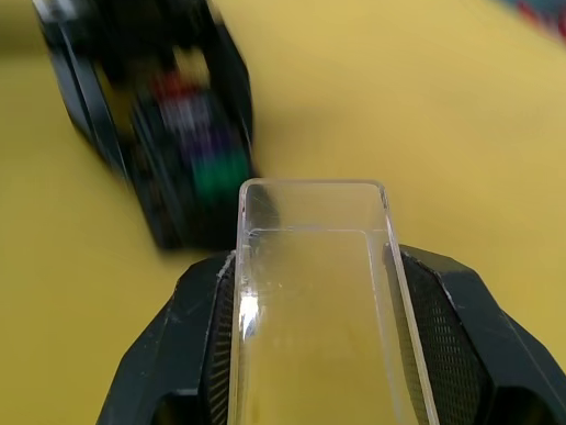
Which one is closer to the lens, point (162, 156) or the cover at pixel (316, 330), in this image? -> The cover at pixel (316, 330).
